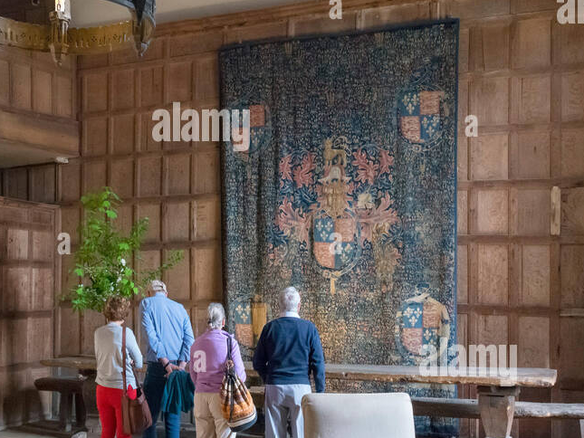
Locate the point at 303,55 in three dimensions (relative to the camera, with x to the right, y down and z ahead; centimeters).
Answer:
(12, -169, 884)

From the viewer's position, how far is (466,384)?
7730 mm

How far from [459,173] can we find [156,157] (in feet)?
10.9

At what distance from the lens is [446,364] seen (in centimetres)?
810

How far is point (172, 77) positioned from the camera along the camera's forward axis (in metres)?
9.48

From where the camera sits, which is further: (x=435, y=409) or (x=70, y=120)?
(x=70, y=120)

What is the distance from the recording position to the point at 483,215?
8.22m

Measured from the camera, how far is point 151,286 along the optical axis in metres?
6.46

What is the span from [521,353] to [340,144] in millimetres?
2551

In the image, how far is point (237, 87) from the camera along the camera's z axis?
9.10 meters

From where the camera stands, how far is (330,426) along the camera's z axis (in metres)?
4.94

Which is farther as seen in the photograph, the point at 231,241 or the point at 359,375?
the point at 231,241

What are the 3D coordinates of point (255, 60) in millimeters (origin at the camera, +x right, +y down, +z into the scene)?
(-386, -1687, 9045)

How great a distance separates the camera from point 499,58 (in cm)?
822

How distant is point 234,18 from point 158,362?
4.36 meters

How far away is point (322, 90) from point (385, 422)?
446cm

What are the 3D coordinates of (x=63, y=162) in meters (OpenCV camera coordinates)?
(-2.69, -0.66, 9.91)

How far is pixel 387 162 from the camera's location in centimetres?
843

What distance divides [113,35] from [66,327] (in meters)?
5.46

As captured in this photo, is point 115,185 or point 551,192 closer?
point 551,192

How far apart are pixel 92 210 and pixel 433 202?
12.2ft
